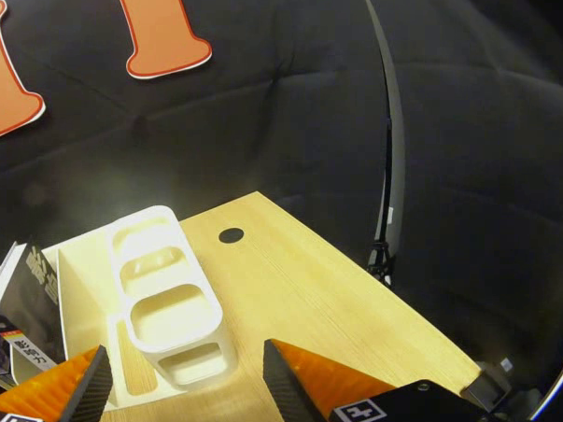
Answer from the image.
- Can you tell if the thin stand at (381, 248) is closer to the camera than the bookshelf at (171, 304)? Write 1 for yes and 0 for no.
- 0
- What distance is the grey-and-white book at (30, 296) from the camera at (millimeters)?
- That's 239 mm.
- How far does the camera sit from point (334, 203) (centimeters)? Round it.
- Looks like 85 cm.
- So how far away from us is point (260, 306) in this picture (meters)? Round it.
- The depth is 0.45 m.
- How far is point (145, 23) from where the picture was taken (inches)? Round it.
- The camera is 15 in from point (145, 23).
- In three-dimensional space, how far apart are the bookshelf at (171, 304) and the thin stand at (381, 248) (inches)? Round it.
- Best guess: 33 in.
